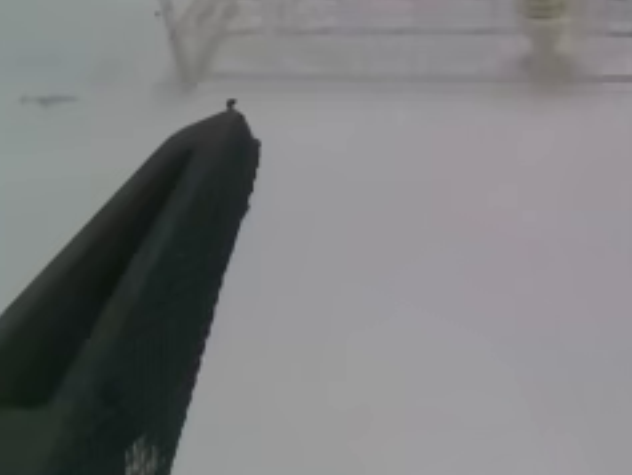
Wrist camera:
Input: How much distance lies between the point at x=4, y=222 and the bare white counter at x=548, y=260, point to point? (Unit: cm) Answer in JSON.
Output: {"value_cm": 22.0}
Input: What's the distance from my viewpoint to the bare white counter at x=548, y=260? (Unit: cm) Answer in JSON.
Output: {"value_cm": 31.7}
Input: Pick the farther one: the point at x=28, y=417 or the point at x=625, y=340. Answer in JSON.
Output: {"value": "point at x=625, y=340"}
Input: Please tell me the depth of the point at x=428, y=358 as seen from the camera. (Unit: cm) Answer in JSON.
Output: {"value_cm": 29.4}
